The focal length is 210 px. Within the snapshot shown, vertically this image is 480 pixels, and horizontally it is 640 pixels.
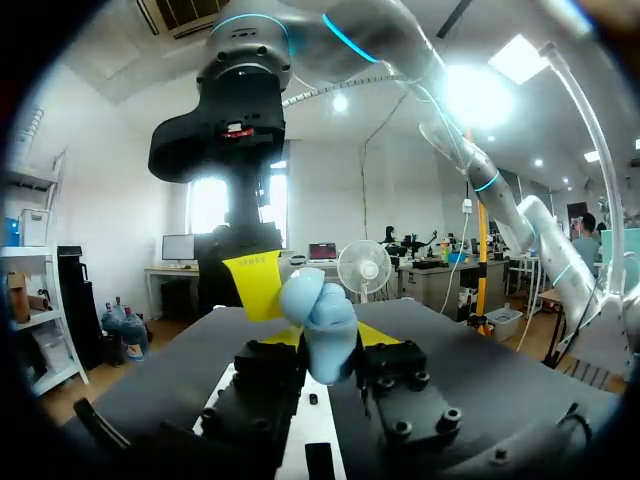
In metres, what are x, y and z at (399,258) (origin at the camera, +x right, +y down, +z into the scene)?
(0.617, 0.121, 1.782)

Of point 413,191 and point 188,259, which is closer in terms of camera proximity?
point 188,259

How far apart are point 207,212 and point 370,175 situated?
8.066 feet

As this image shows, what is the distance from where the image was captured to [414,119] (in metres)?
2.300

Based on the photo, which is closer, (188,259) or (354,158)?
(188,259)

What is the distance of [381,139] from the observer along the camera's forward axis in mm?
2841

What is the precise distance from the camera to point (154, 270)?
1839 mm

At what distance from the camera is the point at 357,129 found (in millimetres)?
2586

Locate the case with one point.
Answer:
(320,315)

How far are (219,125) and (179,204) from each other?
3.372m

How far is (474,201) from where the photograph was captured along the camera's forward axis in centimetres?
283.8

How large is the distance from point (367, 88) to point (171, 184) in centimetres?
305.9

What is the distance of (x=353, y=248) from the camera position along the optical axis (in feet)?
4.013

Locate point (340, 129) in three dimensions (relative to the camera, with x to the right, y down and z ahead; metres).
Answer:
(0.152, -1.580, 2.580)

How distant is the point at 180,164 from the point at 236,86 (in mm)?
72

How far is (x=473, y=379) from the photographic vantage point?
0.201 m

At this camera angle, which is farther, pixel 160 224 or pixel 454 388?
pixel 160 224

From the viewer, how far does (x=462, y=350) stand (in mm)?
290
